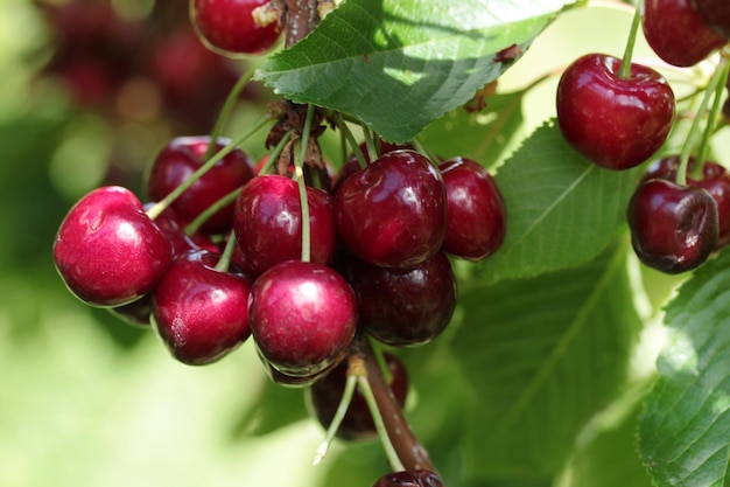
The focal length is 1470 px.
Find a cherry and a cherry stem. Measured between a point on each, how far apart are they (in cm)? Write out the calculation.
Cherry: at (110, 248), depth ~ 29.4 cm
Cherry stem: at (302, 183), depth ~ 28.9 cm
Gap across the image ~ 4.1 cm
Depth gap = 29.4 - 28.9 = 0.5 cm
Straight-line distance = sqrt(gap across the image**2 + depth gap**2) = sqrt(4.1**2 + 0.5**2) = 4.1 cm
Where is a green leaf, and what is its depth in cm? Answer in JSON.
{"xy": [541, 362], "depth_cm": 38.6}
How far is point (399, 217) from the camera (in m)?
0.283
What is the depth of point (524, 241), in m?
0.328
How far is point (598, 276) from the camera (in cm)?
37.7
